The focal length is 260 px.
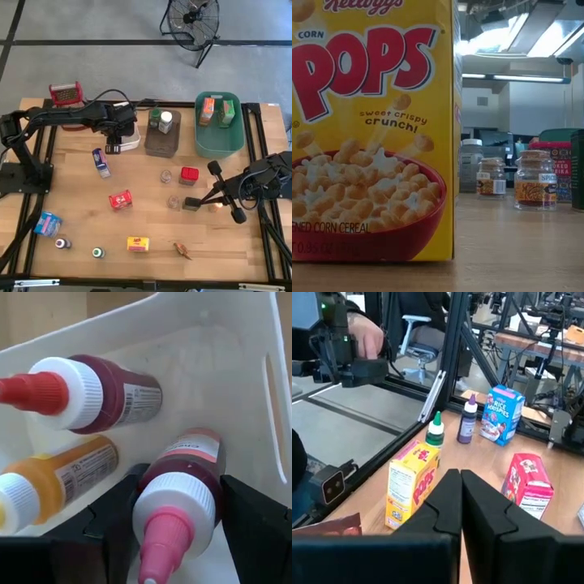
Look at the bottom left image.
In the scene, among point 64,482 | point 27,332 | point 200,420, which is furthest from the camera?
point 27,332

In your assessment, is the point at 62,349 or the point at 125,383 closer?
the point at 125,383

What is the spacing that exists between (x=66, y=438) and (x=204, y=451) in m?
0.136

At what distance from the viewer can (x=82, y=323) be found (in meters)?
0.134

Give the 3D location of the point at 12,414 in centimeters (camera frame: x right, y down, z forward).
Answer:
(-10.7, -1.8, 21.2)

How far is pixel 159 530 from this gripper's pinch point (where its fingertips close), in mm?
37

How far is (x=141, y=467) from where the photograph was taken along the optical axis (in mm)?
191

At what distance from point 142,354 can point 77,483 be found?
0.316 feet

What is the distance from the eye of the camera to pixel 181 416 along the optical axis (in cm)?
18.4

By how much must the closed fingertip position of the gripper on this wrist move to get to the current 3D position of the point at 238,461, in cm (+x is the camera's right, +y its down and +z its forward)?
(5.1, -0.4, 6.9)

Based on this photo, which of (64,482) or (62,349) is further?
(62,349)

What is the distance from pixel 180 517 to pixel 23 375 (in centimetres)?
6.5

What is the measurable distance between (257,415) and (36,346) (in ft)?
0.461

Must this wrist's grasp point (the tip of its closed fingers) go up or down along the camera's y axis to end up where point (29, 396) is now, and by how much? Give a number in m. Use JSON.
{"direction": "up", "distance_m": 0.033}

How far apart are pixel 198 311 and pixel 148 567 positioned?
0.513 feet

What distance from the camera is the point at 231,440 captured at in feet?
0.581

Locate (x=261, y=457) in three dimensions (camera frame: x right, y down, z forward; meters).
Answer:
(0.077, 0.013, 0.173)

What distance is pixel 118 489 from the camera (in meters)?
0.089

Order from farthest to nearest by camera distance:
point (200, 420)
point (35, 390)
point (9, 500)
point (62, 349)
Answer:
point (200, 420) → point (62, 349) → point (9, 500) → point (35, 390)

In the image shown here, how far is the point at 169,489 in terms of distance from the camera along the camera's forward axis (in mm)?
81

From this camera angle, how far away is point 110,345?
173 mm

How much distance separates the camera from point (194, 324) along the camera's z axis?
0.558ft

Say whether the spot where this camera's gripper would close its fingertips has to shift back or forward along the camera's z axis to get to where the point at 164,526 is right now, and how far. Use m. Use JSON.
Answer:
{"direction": "back", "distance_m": 0.034}

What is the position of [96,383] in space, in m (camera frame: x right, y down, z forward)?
(-0.019, -0.021, 0.101)

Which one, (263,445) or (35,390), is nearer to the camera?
(35,390)

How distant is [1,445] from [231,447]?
169 millimetres

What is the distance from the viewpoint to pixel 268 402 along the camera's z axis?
0.545 ft
